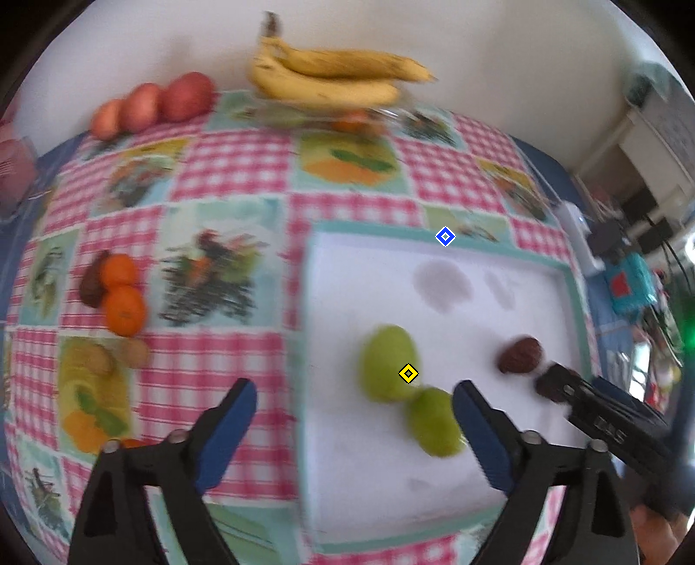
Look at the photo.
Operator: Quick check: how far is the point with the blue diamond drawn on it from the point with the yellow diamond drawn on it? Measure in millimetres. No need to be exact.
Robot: Roughly 118 mm.
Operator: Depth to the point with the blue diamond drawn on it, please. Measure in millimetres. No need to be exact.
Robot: The depth is 204 mm.
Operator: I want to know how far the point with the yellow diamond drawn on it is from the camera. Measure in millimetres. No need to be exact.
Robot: Looks like 152 mm.
